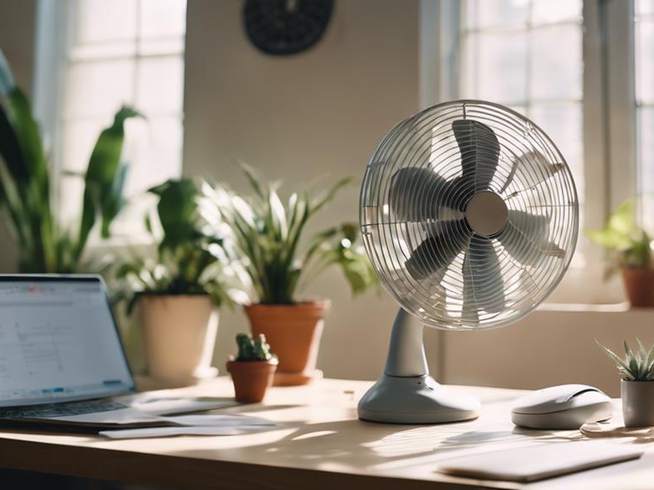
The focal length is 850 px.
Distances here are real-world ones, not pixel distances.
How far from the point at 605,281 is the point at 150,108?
1833 mm

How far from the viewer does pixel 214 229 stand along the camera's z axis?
2.55 m

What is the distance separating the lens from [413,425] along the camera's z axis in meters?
1.42

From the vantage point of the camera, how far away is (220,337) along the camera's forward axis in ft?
9.39

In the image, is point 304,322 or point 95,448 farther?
point 304,322

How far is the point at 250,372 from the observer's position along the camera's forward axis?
5.58ft

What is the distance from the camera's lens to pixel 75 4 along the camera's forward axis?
3.50 metres

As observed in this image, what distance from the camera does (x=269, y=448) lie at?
3.87ft

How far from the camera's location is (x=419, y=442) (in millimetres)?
1232

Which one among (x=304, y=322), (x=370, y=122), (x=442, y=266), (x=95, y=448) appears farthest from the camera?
(x=370, y=122)

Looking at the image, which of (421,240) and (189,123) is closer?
(421,240)

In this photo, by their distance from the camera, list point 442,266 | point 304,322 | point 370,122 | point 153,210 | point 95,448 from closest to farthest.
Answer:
point 95,448
point 442,266
point 304,322
point 370,122
point 153,210

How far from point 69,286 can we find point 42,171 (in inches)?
49.9

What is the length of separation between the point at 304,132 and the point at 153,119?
0.79 meters

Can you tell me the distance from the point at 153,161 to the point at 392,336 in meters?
1.97

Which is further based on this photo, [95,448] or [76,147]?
[76,147]

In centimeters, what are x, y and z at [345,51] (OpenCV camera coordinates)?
(6, -62, 271)

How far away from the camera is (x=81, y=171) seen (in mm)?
3410

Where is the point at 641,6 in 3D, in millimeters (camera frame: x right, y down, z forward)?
(955, -725, 2557)

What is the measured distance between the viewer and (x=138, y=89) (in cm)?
332

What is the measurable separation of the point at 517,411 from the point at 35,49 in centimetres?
272

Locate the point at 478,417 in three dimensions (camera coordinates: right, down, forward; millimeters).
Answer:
(265, 302, 1475)

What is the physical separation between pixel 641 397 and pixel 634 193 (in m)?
1.32
